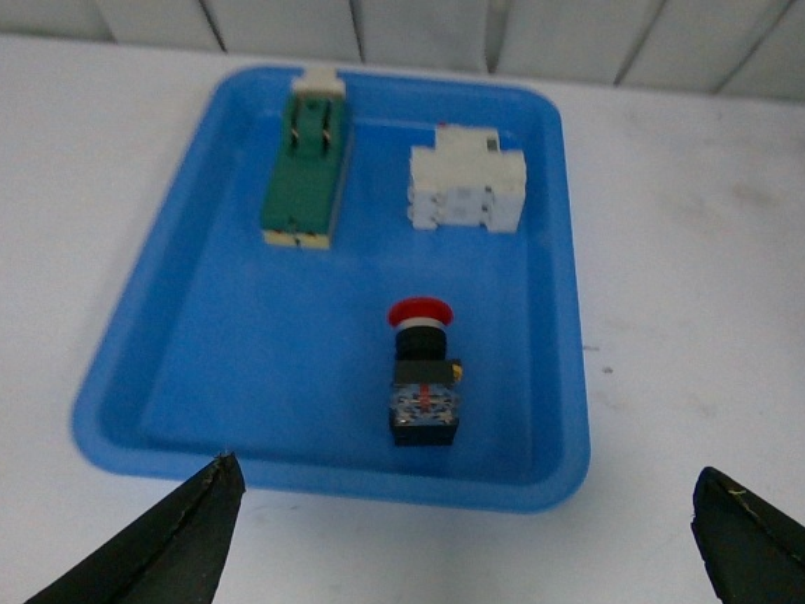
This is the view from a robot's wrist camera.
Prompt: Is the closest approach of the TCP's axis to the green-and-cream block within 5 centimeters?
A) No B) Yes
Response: A

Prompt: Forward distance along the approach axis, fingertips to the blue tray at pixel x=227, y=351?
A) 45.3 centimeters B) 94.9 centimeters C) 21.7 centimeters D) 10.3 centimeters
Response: C

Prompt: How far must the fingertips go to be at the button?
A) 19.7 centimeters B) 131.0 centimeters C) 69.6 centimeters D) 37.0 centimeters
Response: A

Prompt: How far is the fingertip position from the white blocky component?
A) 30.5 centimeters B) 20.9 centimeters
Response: A

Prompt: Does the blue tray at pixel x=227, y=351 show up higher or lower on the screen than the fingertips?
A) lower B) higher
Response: B

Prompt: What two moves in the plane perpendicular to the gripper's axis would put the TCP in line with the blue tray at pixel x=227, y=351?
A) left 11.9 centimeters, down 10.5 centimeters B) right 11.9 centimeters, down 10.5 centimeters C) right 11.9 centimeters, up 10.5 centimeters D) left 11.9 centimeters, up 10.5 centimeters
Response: A

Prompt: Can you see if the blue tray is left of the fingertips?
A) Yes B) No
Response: A

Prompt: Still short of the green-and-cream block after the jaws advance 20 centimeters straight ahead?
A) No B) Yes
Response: B

